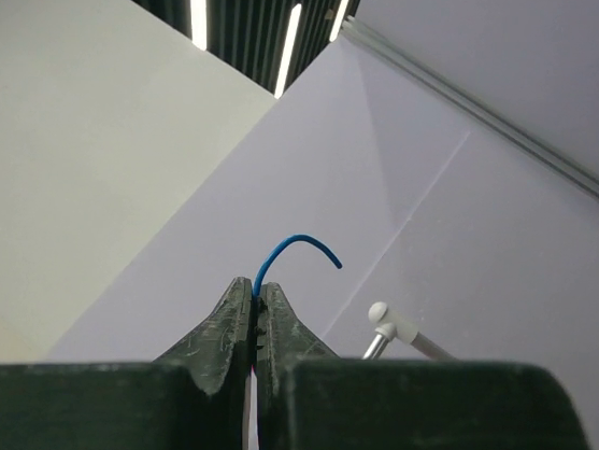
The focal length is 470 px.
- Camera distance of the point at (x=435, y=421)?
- Around 0.033 m
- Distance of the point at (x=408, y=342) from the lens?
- Around 0.595 m
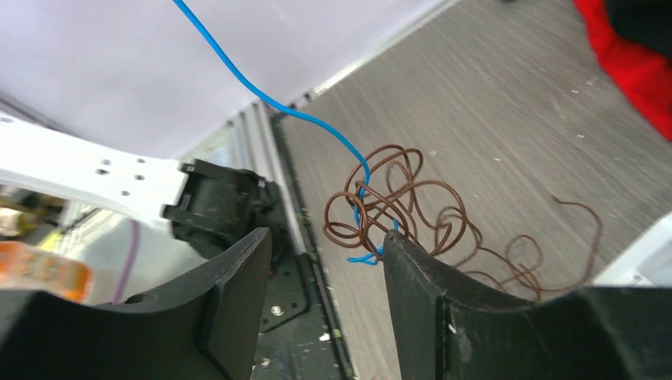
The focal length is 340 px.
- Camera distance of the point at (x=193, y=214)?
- Around 0.312 m
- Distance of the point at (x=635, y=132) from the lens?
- Around 0.294 m
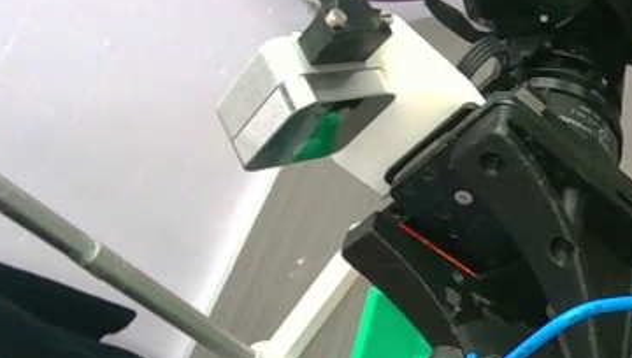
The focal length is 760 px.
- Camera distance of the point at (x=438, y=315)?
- Around 0.249 m
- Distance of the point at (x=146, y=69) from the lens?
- Around 0.927 m
